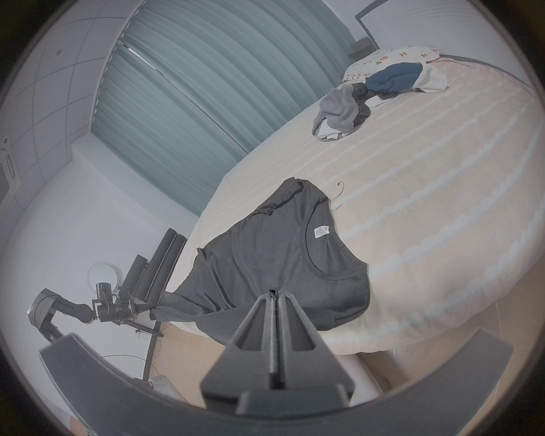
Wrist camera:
What's the range from the camera to the point at x=187, y=172? Round it.
Answer: 195 cm
Give the depth of the point at x=354, y=308 relative to the camera. Round it.
Answer: 15 cm
Work out how far the point at x=217, y=222 is from the camera's viewpoint. Round it.
Answer: 75 cm
How long would a straight line from the point at x=218, y=217 to the point at x=217, y=222 be? Round it.
Answer: 4 cm
Give me the depth of the point at x=367, y=245. Round it.
Answer: 19 cm
The point at x=345, y=341 to the point at x=322, y=186, how far? Round it.
Answer: 31 cm
